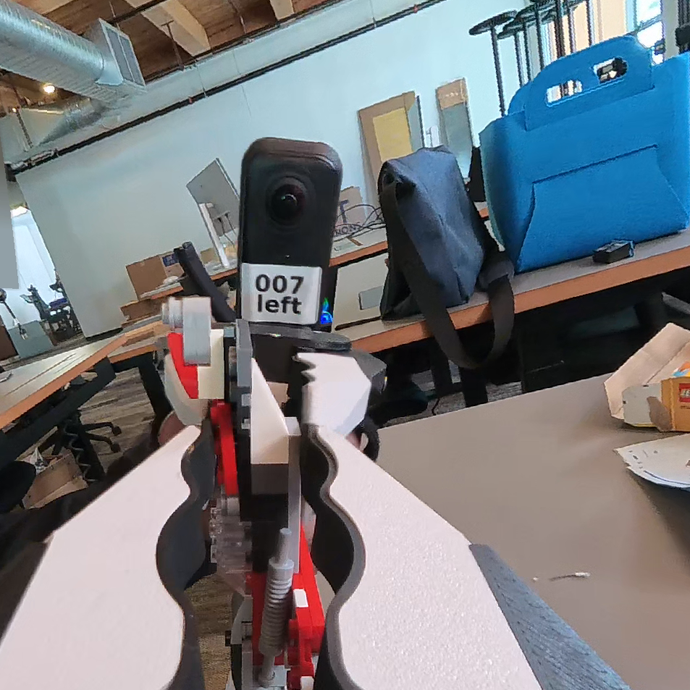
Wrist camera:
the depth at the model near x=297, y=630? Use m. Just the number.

0.130

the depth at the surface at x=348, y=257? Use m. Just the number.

2.661

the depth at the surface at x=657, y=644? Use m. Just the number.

0.282

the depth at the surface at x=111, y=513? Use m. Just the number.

0.092

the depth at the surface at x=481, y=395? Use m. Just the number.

2.055

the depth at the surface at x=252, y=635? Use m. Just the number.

0.136

